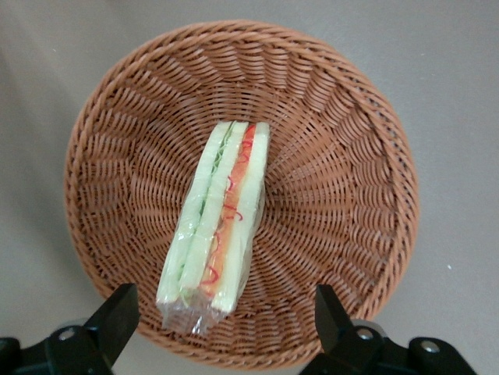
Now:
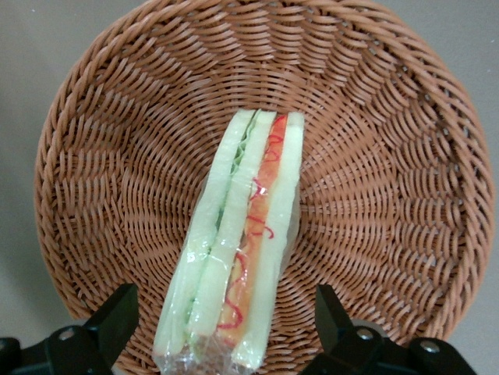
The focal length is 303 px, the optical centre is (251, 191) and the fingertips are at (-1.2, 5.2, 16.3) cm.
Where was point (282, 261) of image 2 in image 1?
[250, 237]
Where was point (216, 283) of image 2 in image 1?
[198, 253]
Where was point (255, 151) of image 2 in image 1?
[230, 155]
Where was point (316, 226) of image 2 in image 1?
[287, 212]
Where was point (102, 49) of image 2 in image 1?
[110, 83]
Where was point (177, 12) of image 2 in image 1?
[165, 52]
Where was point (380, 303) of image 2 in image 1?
[344, 273]
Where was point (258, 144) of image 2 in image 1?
[232, 149]
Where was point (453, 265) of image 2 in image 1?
[391, 238]
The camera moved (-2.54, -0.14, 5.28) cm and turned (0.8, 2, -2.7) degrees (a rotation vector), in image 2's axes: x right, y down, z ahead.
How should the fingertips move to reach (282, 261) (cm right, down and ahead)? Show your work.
Same point in image 1: (250, 237)
Lens distortion: small
With the camera's turn undone = (250, 237) rotated by (-0.8, -2, 2.7) degrees = (237, 241)
Disparity in x = 237 − 282 = -45 px
Pixels from centre = 237 − 251 = -14 px
Depth = (focal length × move right − pixels from centre × move ahead) / disparity = (303 × (-2.54) − (-14) × 5.28) / (-45) = (-769.62 − (-73.92)) / (-45) = -695.7 / (-45) = 15.5 cm
Right of the camera = (x − centre x) × depth / focal length = (282 − 251) × 15.5 / 303 = 1.6 cm
Down from the camera = (y − centre y) × depth / focal length = (261 − 191) × 15.5 / 303 = 3.6 cm
From the fingertips = (right, down, depth) − fingertips = (1.6, 3.6, 15.5) − (-1.2, 5.2, 16.3) = (2.8, -1.6, -0.8) cm
Would closing now pinch that exact spot? maybe
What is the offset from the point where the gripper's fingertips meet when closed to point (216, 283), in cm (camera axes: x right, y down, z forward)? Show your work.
Same point in image 1: (198, 253)
Lens distortion: small
With the camera's turn undone = (198, 253) rotated by (-0.8, -2, 2.7) degrees = (184, 255)
Disparity in x = 184 − 216 = -32 px
Pixels from centre = 184 − 251 = -67 px
Depth = (focal length × move right − pixels from centre × move ahead) / disparity = (303 × (-2.54) − (-67) × 5.28) / (-32) = (-769.62 − (-353.76)) / (-32) = -415.86 / (-32) = 13.0 cm
Right of the camera = (x − centre x) × depth / focal length = (216 − 251) × 13.0 / 303 = -1.5 cm
Down from the camera = (y − centre y) × depth / focal length = (283 − 191) × 13.0 / 303 = 3.9 cm
From the fingertips = (right, down, depth) − fingertips = (-1.5, 3.9, 13.0) − (-1.2, 5.2, 16.3) = (-0.3, -1.3, -3.3) cm
Would closing now pinch that exact spot? no
